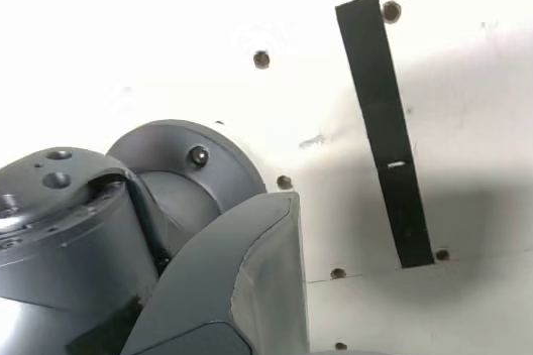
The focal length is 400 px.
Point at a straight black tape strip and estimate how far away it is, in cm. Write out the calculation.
Location: (384, 132)
Endpoints: (368, 136), (405, 128)
Span in pixels = √((405 − 368)² + (136 − 128)²) = 38 px
True span ≈ 1.9 cm
Depth = focal length × true span ÷ span in pixels = 400 × 1.9 ÷ 38 = 20.0 cm
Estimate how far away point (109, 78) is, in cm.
21.2
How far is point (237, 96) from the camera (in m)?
0.206
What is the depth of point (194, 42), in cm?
19.6
